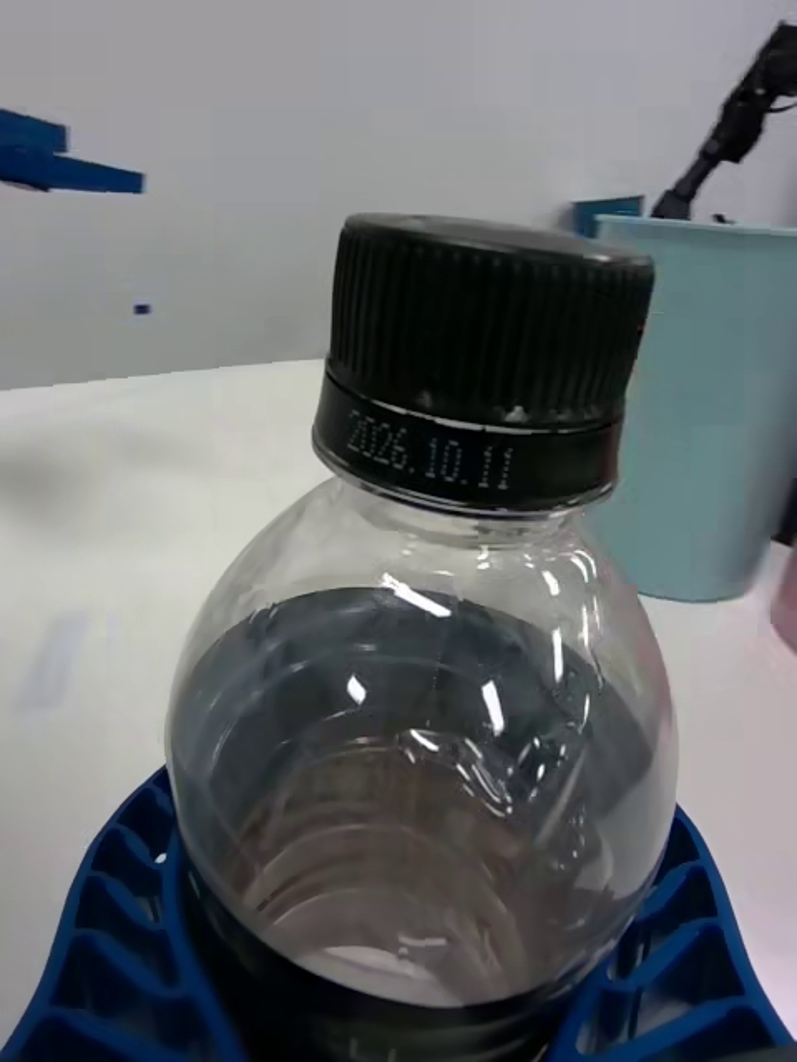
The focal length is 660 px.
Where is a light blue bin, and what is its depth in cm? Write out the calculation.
Position in the image: (709, 440)
Endpoints: (690, 600), (701, 226)
Apparent span = √((701 − 690)² + (600 − 226)²) = 374 px
Real span ≈ 22.2 cm
Depth = focal length × real span ÷ apparent span = 660 × 22.2 ÷ 374 = 39.2 cm
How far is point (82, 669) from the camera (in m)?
0.327
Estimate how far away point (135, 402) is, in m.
0.726
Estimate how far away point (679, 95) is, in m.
1.981
